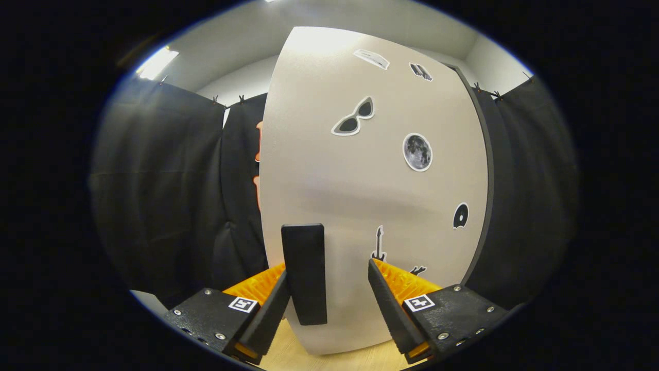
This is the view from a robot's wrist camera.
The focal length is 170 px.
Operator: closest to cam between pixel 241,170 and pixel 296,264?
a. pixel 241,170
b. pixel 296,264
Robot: b
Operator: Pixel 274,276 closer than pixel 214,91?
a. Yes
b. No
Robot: a
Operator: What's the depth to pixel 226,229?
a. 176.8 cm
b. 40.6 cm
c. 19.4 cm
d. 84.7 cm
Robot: d
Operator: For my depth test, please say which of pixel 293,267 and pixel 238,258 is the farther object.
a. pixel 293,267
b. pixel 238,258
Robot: b
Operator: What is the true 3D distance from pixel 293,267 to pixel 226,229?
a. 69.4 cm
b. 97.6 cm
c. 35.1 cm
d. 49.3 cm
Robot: b
